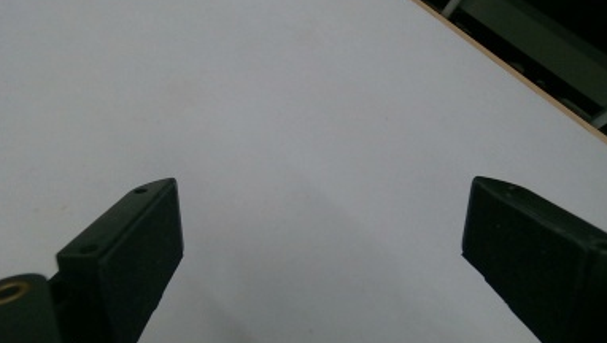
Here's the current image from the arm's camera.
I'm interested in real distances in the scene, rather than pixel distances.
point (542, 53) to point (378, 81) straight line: 166 cm
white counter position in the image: (274, 99)
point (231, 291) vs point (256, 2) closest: point (231, 291)
